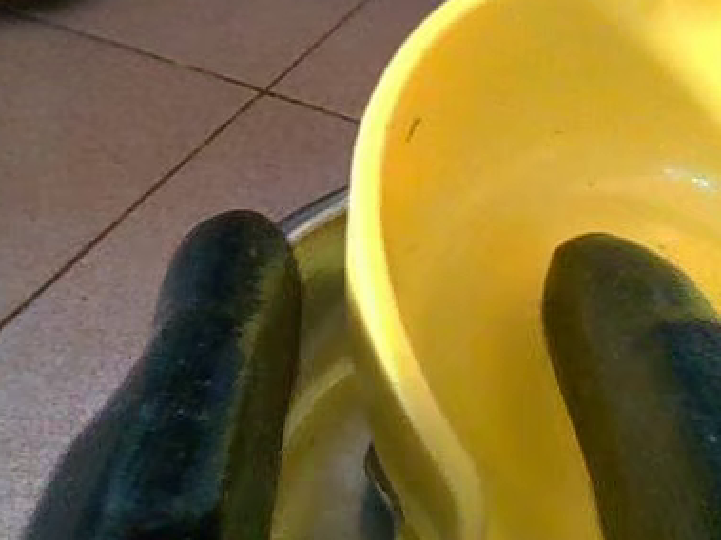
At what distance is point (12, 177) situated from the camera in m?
0.19

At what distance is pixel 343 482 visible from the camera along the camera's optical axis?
0.14m

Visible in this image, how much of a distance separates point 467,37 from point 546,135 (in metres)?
0.03

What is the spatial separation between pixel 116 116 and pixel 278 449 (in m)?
0.16

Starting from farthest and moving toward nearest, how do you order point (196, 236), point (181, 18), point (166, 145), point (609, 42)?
point (181, 18)
point (166, 145)
point (609, 42)
point (196, 236)

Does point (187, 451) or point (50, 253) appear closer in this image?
point (187, 451)

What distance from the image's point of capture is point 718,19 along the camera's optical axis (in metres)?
0.13

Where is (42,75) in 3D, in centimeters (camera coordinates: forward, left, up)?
(22.6, 9.3, 5.8)

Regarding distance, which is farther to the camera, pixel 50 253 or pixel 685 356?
pixel 50 253

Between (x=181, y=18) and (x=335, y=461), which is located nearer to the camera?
(x=335, y=461)

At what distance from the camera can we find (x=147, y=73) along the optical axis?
0.748ft

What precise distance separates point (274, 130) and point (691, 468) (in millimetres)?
168

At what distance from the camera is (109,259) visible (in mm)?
176

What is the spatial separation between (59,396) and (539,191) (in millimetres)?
99

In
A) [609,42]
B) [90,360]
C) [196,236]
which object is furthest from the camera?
[90,360]

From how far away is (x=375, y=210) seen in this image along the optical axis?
3.40 inches

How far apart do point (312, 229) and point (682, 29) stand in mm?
79

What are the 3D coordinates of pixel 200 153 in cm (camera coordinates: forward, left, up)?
(20.4, 4.2, 3.1)

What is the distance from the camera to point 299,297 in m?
0.10

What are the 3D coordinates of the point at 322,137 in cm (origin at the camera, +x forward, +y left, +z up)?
(21.2, 1.0, 3.7)

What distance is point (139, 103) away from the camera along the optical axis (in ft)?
0.72

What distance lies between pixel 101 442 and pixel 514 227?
85 millimetres

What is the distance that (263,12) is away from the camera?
0.26 m
